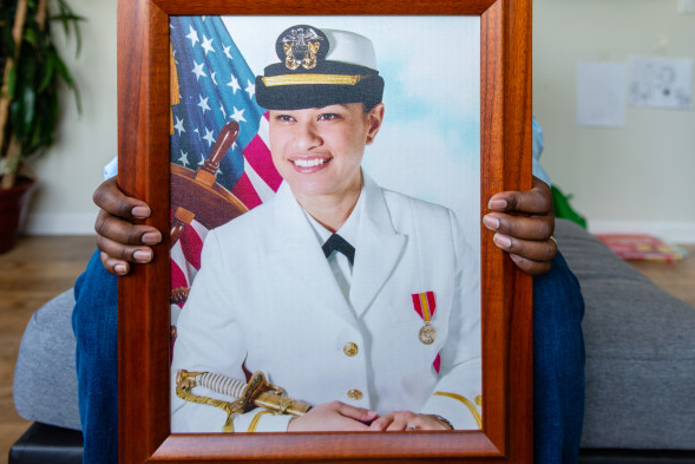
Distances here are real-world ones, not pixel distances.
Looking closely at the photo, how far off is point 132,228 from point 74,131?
3.38 metres

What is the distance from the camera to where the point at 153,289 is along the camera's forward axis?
0.77 m

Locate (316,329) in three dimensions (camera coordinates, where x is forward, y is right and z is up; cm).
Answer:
(78, -3, -11)

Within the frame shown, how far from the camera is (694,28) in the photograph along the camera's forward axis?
12.0 ft

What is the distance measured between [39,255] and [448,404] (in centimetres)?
303

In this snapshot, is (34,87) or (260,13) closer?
(260,13)

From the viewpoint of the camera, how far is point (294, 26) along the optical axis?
759 millimetres

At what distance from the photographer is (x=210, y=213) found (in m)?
0.78

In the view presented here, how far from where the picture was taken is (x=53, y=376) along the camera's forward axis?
1058mm

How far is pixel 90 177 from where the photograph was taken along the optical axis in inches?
154

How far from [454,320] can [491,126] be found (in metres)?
0.21

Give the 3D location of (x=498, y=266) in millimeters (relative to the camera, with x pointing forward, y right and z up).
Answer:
(774, 162, -37)

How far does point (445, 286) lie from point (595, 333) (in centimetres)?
40

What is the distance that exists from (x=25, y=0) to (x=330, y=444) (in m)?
3.22

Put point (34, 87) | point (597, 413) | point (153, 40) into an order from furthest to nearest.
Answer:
point (34, 87) → point (597, 413) → point (153, 40)

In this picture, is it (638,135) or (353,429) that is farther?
(638,135)

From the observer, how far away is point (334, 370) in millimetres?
782

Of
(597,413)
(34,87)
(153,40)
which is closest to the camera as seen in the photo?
(153,40)

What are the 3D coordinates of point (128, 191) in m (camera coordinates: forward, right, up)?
(0.77, -0.23, 0.04)

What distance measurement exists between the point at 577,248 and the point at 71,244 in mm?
2755

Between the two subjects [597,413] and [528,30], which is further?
[597,413]

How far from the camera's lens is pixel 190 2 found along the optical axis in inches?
29.5

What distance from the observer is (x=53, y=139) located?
12.3 feet
